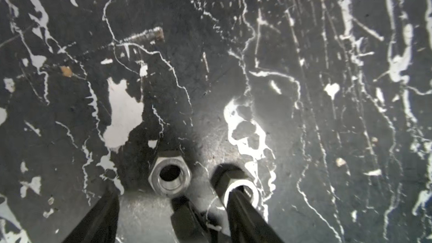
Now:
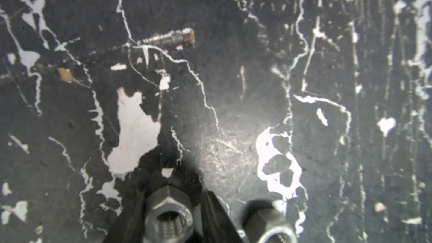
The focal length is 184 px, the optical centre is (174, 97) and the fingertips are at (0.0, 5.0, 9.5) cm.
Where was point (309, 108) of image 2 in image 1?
[264, 81]
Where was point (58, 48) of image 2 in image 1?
[59, 51]
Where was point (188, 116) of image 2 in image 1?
[164, 95]
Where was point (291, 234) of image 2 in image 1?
[251, 186]
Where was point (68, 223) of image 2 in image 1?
[74, 194]
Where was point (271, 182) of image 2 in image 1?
[241, 146]
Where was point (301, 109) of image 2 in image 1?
[257, 82]
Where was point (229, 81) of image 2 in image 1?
[195, 64]
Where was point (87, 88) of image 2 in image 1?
[83, 79]
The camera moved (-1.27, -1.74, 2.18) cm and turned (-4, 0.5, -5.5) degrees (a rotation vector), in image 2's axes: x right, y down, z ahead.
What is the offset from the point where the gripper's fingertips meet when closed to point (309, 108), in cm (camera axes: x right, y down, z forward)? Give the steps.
In image 1: (264, 81)
Lens distortion: small
Without the rotation = (264, 81) rotated by (4, -0.5, 5.5) degrees = (264, 77)
Parallax in x = 264 − 309 = -45 px
Pixels from centre = 264 − 174 = 90 px
Depth = (focal length × move right − pixels from centre × move ahead) ÷ parallax = (184 × (-1.27) − 90 × 2.18) ÷ (-45) = (-233.68 − 196.2) ÷ (-45) = -429.88 ÷ (-45) = 9.6 cm
Right of the camera = (x − centre x) × depth ÷ focal length = (309 − 174) × 9.6 ÷ 184 = 7.0 cm
Down from the camera = (y − centre y) × depth ÷ focal length = (108 − 97) × 9.6 ÷ 184 = 0.6 cm
From the fingertips = (right, down, depth) − fingertips = (7.0, 0.6, 9.6) − (0.0, 5.0, 9.5) = (7.0, -4.4, 0.1) cm
Is that point where the fingertips would close? no
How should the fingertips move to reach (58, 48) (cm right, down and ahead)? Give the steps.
In image 1: (59, 51)
Lens distortion: small
Without the rotation = (59, 51) rotated by (4, -0.5, 5.5) degrees = (60, 26)
Parallax in y = 26 − 48 = -22 px
Pixels from centre = 26 − 97 = -71 px
Depth = (focal length × move down − pixels from centre × move ahead) ÷ parallax = (184 × (-1.74) − (-71) × 2.18) ÷ (-22) = (-320.16 − (-154.78)) ÷ (-22) = -165.38 ÷ (-22) = 7.5 cm
Right of the camera = (x − centre x) × depth ÷ focal length = (58 − 174) × 7.5 ÷ 184 = -4.7 cm
Down from the camera = (y − centre y) × depth ÷ focal length = (48 − 97) × 7.5 ÷ 184 = -2.0 cm
From the fingertips = (right, down, depth) − fingertips = (-4.7, -2.0, 7.5) − (0.0, 5.0, 9.5) = (-4.7, -7.0, -2.0) cm
Is that point where the fingertips would close? no
